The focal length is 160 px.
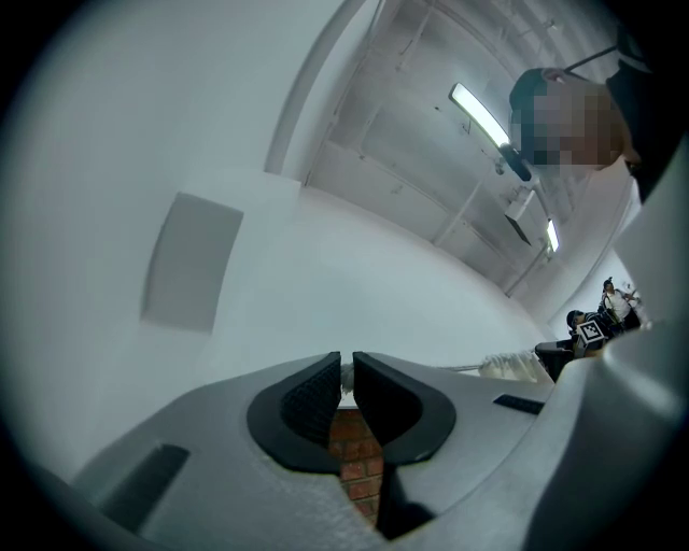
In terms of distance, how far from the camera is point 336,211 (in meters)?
1.199

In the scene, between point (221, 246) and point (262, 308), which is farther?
point (262, 308)

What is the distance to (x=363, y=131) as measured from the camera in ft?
4.107

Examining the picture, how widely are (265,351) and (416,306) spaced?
24.08 inches

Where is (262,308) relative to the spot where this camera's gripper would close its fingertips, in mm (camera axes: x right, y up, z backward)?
(-207, -33, -257)

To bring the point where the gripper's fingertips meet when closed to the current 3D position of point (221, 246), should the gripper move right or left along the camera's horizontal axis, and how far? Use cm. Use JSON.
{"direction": "left", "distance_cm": 21.0}

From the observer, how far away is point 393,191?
62.92 inches

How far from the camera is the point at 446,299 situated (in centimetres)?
87.0

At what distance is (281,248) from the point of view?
22.72 inches

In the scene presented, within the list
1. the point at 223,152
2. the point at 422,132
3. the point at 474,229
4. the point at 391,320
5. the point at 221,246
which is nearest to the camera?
the point at 221,246

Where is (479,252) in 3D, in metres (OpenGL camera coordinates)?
(2.133, 0.326, -2.114)

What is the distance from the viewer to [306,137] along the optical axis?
0.781 m

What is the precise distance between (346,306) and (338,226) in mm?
614

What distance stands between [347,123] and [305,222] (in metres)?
1.292

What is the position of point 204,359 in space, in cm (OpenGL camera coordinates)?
(-23.9, -14.9, -20.7)

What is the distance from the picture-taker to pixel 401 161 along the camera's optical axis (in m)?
1.570

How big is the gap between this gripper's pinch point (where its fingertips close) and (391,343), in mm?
406

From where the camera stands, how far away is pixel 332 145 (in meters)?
1.324

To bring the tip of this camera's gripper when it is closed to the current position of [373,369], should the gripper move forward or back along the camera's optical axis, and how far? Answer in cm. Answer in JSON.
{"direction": "back", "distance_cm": 3.0}

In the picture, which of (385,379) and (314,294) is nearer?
(385,379)

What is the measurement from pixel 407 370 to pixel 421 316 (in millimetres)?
647

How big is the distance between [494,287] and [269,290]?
3234 mm

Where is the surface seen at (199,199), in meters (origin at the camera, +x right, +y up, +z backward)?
(-0.252, 0.129, -0.214)

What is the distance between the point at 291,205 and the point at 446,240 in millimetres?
2103

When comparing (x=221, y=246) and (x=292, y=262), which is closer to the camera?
(x=221, y=246)

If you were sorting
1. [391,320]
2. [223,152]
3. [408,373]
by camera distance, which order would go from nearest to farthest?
1. [408,373]
2. [223,152]
3. [391,320]

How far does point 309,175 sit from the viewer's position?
1.351m
